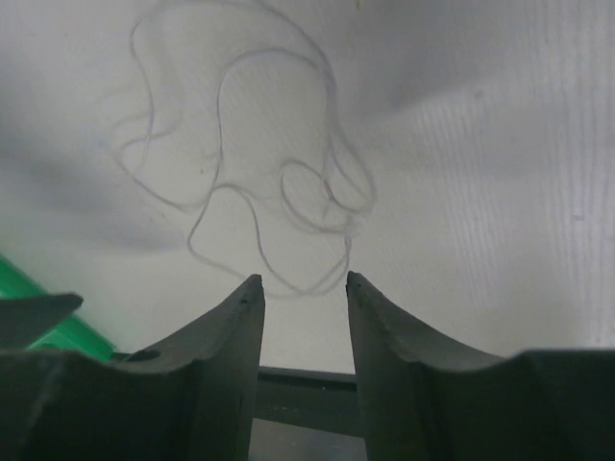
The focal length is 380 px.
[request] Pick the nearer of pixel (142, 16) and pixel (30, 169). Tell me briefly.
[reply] The closer one is pixel (142, 16).
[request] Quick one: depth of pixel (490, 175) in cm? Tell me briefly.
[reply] About 18.1 centimeters from the camera.
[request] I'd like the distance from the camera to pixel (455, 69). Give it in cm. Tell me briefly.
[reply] It's 15.3 centimeters away.
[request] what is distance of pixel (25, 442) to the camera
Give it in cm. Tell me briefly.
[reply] Estimated at 2.9 centimeters.
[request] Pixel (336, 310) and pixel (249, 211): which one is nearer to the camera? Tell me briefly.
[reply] Pixel (249, 211) is the nearer one.
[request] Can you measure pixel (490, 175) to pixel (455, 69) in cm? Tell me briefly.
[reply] It comes to 5.6 centimeters.
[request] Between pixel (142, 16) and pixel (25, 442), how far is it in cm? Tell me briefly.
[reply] The distance is about 20.4 centimeters.
